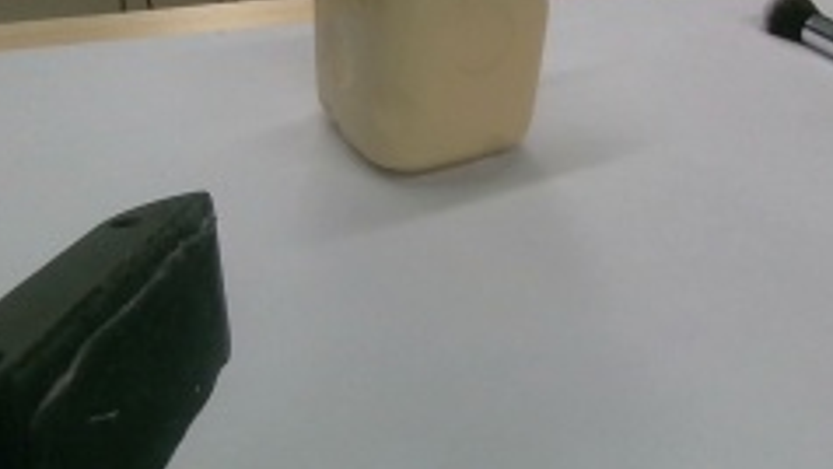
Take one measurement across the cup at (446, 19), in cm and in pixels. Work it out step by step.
True size: about 9.4 cm
Endpoints: (316, 19), (544, 19)
Size in the image = 544 - 316 = 228 px
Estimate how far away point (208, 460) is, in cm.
19.8
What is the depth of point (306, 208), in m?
0.296
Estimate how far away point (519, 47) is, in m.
0.312
